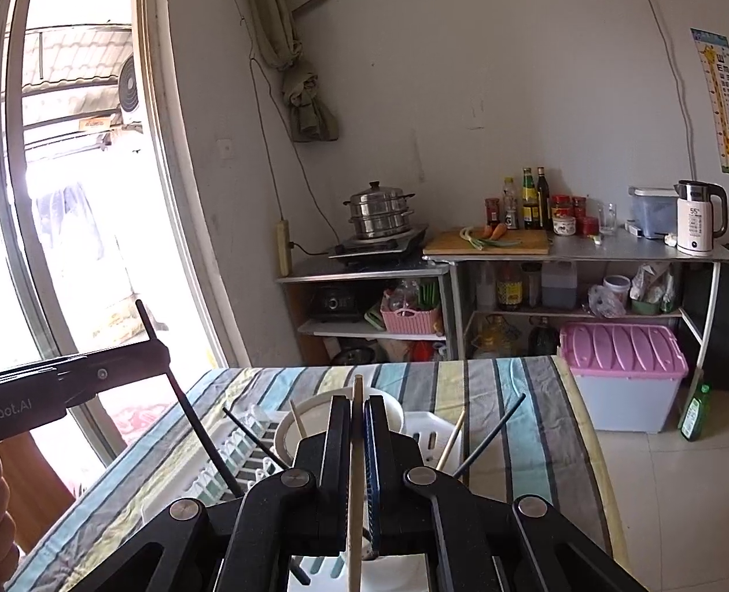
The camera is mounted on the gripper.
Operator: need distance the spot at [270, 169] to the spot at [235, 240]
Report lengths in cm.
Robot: 37.5 cm
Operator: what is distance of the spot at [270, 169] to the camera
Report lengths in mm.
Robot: 1441 mm
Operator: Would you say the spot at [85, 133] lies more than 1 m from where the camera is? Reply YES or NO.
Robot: YES
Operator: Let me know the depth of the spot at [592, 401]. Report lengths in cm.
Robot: 106.8 cm
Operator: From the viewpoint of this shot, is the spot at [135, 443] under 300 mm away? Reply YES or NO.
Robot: NO
